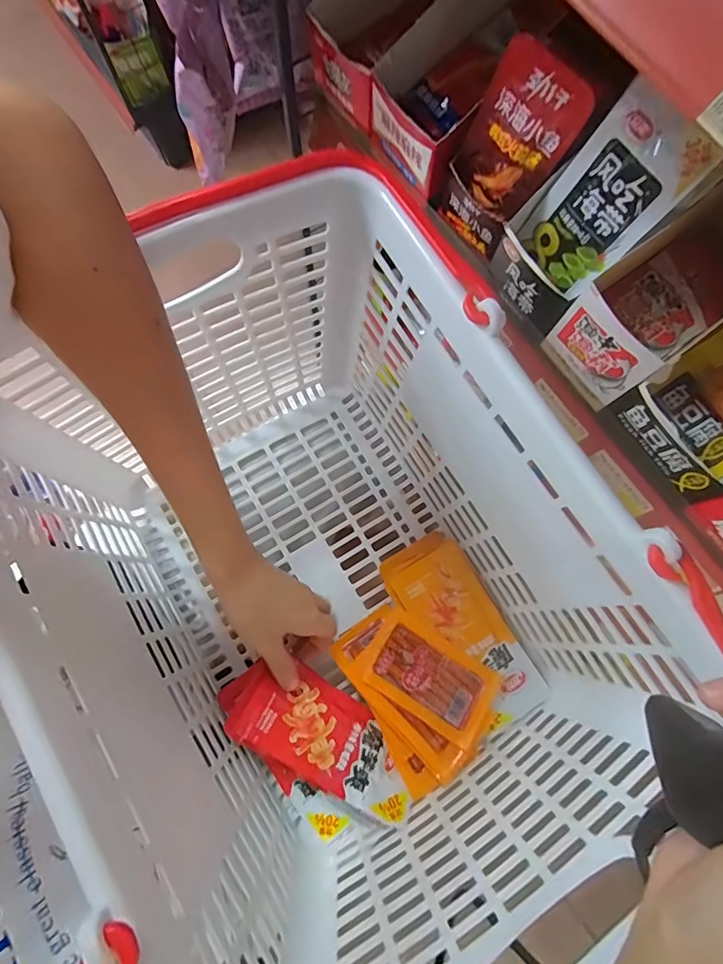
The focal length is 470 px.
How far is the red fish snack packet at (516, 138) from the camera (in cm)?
33.0
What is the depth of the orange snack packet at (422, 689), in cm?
39.6
